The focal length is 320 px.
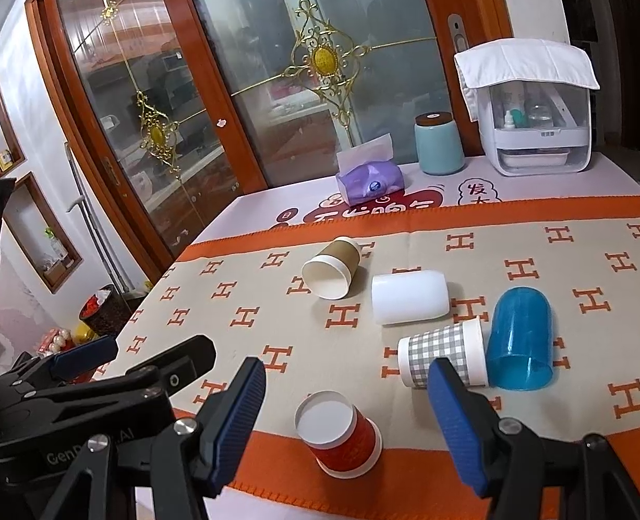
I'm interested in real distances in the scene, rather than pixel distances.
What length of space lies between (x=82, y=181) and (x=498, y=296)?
164.5 centimetres

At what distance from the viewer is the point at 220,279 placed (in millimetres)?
644

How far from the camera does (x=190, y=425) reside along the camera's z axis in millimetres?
76

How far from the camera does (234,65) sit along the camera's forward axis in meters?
0.790

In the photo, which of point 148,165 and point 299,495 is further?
point 148,165

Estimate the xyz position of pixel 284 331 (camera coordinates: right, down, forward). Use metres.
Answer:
(-0.053, 0.104, 0.457)

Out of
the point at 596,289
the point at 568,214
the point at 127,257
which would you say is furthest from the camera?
the point at 127,257

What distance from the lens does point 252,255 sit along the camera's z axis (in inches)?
26.48

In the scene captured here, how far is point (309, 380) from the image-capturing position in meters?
0.372

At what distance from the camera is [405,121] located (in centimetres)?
79.4

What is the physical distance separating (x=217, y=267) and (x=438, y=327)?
49.8cm

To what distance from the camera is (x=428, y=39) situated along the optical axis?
0.628 metres

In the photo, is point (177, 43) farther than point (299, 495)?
Yes

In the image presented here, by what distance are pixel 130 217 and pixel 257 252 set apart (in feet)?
3.305

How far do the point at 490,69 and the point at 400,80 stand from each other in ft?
0.980

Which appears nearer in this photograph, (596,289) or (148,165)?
(596,289)

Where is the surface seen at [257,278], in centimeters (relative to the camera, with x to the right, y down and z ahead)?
(-11.7, 3.4, 59.5)

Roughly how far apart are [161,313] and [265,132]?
603mm

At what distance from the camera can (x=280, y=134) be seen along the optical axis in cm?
90.9

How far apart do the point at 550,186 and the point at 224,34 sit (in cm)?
93.4

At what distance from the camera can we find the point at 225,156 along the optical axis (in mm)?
1080

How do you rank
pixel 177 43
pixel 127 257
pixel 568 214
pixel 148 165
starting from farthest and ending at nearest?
pixel 127 257
pixel 148 165
pixel 177 43
pixel 568 214

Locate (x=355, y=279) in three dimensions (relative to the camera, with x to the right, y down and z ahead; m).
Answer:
(0.056, 0.030, 0.500)
